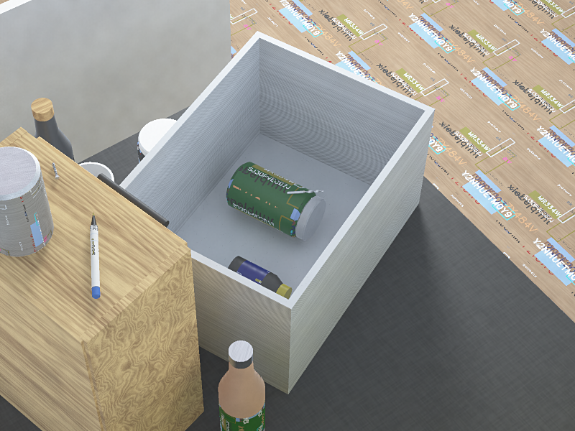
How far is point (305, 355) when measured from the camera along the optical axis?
64.78 inches

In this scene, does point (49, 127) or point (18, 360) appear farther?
point (49, 127)

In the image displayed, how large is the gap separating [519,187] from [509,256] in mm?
211

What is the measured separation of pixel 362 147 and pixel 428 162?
1137mm

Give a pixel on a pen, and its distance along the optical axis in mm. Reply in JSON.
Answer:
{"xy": [95, 258], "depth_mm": 1310}

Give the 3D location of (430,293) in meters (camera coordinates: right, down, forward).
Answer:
(0.213, 0.116, 1.762)

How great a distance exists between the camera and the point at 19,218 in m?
1.264

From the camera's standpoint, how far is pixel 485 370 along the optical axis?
1684 millimetres

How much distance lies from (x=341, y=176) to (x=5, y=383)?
2.057 ft

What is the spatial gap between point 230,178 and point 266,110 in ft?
0.406

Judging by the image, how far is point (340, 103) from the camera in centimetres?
177.9

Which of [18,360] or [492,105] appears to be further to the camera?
[492,105]

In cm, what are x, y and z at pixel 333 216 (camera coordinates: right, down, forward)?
(7.2, 0.2, 184.3)

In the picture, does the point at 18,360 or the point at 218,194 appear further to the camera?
the point at 218,194

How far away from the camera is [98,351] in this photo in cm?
128.6

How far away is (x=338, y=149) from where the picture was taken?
1863 millimetres

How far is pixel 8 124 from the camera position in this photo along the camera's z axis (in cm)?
207.7

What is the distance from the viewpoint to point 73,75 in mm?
2096
